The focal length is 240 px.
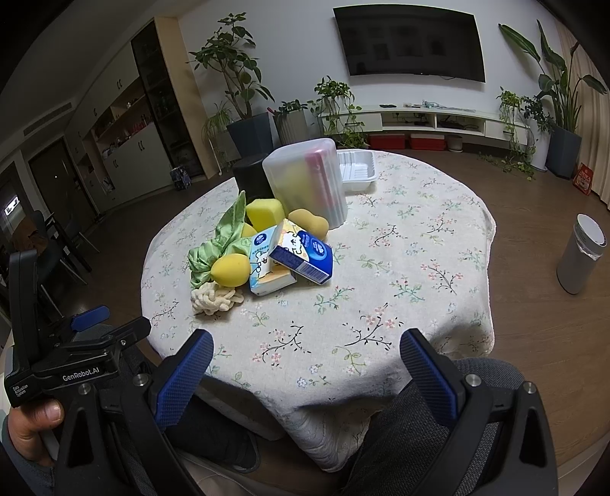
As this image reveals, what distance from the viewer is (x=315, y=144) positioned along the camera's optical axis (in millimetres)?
301

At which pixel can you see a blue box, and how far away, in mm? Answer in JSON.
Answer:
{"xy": [302, 251], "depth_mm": 251}

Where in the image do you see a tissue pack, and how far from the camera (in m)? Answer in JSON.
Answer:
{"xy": [266, 263], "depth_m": 0.267}

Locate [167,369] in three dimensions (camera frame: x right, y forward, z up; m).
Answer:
(-0.052, 0.071, -0.039)

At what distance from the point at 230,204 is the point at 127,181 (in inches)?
138.25

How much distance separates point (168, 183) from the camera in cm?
254.3

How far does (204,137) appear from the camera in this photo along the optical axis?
2.143 meters

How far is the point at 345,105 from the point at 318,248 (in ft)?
6.328

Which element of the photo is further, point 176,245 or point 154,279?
point 176,245

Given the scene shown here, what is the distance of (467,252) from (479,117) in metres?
2.025

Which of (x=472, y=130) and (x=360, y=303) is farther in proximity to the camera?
(x=472, y=130)

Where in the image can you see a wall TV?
(409,42)

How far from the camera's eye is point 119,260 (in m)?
1.576

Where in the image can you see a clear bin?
(309, 179)

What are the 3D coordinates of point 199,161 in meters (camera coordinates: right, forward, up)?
(-1.190, 2.246, 1.162)

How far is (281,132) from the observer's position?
1818 millimetres

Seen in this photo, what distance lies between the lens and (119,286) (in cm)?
127.9

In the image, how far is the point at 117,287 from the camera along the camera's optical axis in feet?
4.193

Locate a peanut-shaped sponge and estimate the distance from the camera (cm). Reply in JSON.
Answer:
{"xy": [309, 223], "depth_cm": 30.9}

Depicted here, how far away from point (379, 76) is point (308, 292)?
7.353 feet

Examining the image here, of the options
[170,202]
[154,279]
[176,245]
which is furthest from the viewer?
[170,202]

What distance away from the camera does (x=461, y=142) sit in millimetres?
1578

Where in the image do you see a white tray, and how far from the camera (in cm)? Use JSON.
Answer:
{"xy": [356, 168], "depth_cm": 51.3}
